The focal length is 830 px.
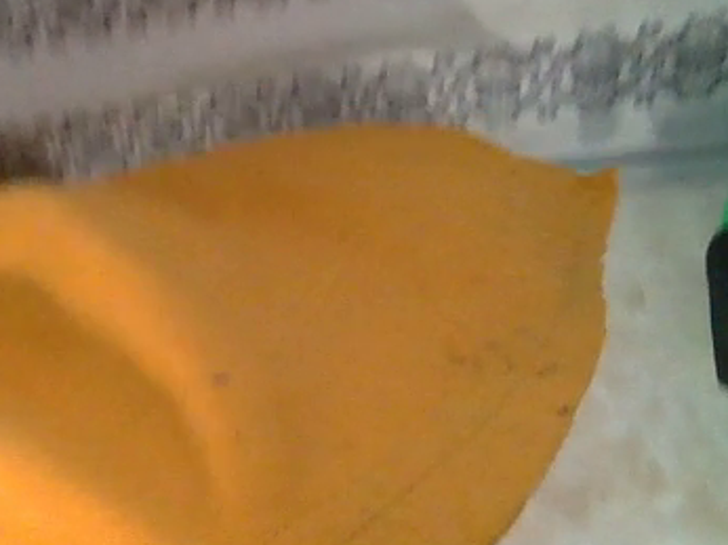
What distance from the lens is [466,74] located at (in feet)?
1.812

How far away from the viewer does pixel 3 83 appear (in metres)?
0.575

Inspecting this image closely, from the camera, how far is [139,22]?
524mm

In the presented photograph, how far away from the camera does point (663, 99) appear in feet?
1.848

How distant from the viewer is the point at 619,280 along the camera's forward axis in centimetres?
54.9

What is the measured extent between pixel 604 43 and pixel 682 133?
0.103m

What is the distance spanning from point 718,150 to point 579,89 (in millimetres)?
107

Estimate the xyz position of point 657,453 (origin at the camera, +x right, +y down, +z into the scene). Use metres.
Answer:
(0.169, 0.106, 0.490)

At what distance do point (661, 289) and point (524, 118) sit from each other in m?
0.145

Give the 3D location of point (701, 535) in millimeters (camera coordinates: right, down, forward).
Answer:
(185, 145, 463)

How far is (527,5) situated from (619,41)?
2.46 inches

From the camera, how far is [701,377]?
50.6 cm

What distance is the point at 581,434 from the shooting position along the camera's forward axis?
50.7cm

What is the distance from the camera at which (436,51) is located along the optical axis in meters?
0.535

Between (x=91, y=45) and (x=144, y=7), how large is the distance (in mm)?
53

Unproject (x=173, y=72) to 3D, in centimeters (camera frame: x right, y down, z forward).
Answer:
(-12.8, -13.3, 56.1)

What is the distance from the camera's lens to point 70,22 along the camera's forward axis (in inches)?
20.70
